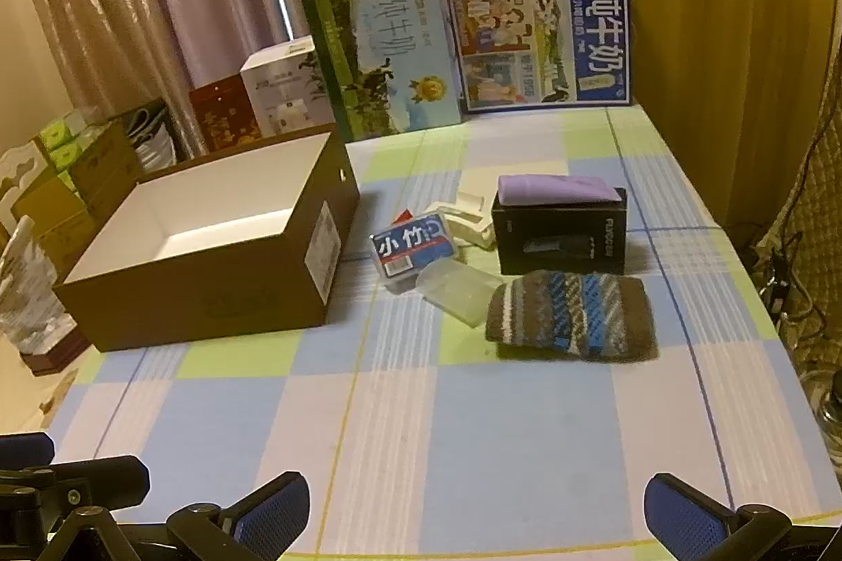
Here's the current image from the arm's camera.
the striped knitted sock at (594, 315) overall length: 14.3 cm
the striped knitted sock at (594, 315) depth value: 43.4 cm
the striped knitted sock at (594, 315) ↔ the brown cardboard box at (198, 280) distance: 38.4 cm
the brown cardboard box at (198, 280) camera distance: 45.9 cm
